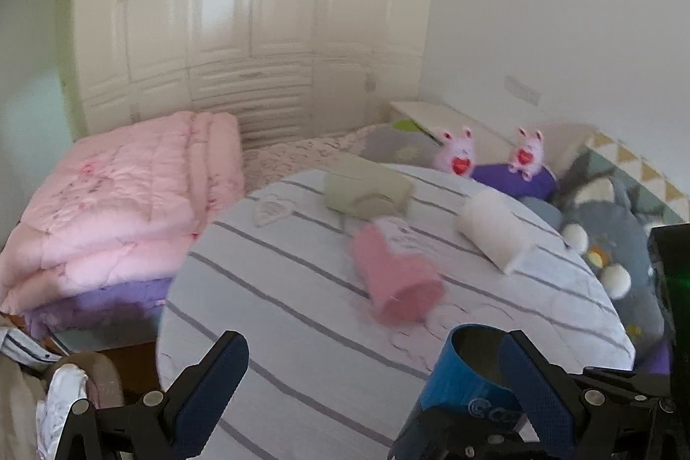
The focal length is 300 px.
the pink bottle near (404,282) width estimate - 2.4 inches
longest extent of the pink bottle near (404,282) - 4.2 inches
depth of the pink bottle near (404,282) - 9.8 inches
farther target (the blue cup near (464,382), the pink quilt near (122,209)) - the pink quilt
